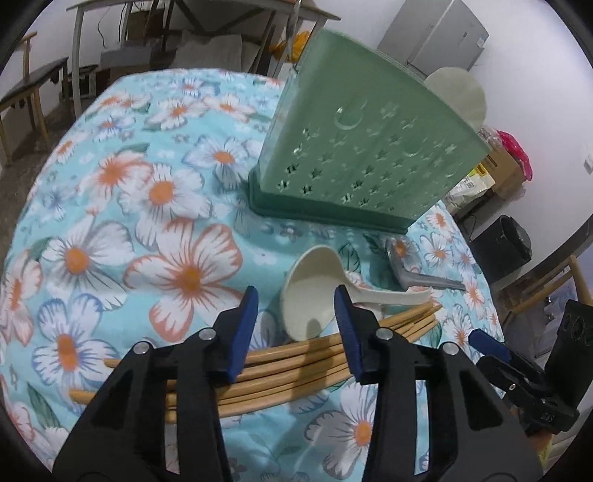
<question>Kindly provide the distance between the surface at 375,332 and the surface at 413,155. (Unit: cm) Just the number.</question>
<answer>13.2</answer>
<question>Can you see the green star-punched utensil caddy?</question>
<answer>yes</answer>
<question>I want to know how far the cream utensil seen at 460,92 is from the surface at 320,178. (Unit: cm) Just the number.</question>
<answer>14.2</answer>
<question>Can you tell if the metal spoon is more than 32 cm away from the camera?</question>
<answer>no</answer>
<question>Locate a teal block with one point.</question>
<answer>teal block not found</answer>
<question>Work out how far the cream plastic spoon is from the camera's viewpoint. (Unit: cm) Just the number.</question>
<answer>13.0</answer>
